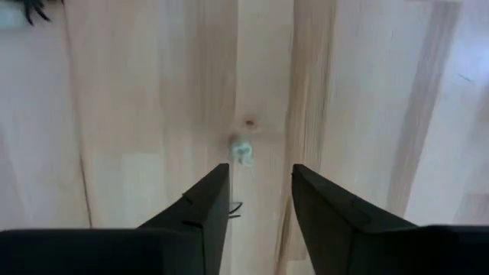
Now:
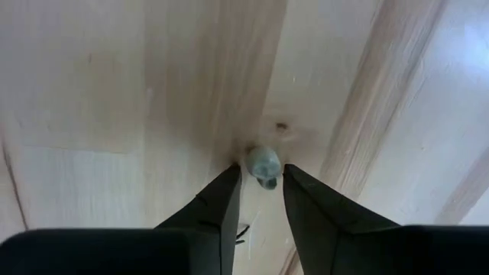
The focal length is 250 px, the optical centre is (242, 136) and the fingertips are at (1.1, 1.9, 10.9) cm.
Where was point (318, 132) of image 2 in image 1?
[276, 125]
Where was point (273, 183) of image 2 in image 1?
[251, 163]
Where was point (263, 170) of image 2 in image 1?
[239, 151]
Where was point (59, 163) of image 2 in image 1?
[112, 164]
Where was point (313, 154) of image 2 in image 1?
[275, 141]
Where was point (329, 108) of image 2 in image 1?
[279, 108]
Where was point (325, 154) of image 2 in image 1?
[284, 140]
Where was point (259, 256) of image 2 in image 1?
[255, 229]
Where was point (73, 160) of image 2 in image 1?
[121, 161]
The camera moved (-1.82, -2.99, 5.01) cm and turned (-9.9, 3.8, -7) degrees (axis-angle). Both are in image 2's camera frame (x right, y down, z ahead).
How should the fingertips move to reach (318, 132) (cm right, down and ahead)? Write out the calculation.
In image 1: (276, 125)
Lens distortion: small
Without the rotation = (276, 125) rotated by (9.9, -3.8, 7) degrees = (264, 85)
Parallax in x = 264 - 318 = -54 px
Pixels from centre = 264 - 242 = 22 px
Depth = (focal length * move right - pixels from centre * move ahead) / parallax = (250 * (-1.82) - 22 * 5.01) / (-54) = (-455 - 110.22) / (-54) = -565.22 / (-54) = 10.5 cm
Right of the camera = (x - centre x) * depth / focal length = (318 - 242) * 10.5 / 250 = 3.2 cm
Down from the camera = (y - centre y) * depth / focal length = (132 - 136) * 10.5 / 250 = -0.2 cm
From the fingertips = (right, down, depth) - fingertips = (3.2, -0.2, 10.5) - (1.1, 1.9, 10.9) = (2.1, -2.1, -0.4) cm
Is that point where the fingertips would close? no
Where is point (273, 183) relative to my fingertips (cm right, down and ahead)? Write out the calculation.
In image 1: (251, 163)
Lens distortion: small
Without the rotation = (251, 163) rotated by (9.9, -3.8, 7) degrees = (234, 120)
Parallax in y = 120 - 183 = -63 px
Pixels from centre = 120 - 136 = -16 px
Depth = (focal length * move down - pixels from centre * move ahead) / parallax = (250 * (-2.99) - (-16) * 5.01) / (-63) = (-747.5 - (-80.16)) / (-63) = -667.34 / (-63) = 10.6 cm
Right of the camera = (x - centre x) * depth / focal length = (273 - 242) * 10.6 / 250 = 1.3 cm
Down from the camera = (y - centre y) * depth / focal length = (183 - 136) * 10.6 / 250 = 2.0 cm
From the fingertips = (right, down, depth) - fingertips = (1.3, 2.0, 10.6) - (1.1, 1.9, 10.9) = (0.2, 0.1, -0.3) cm
Is that point where the fingertips would close? yes
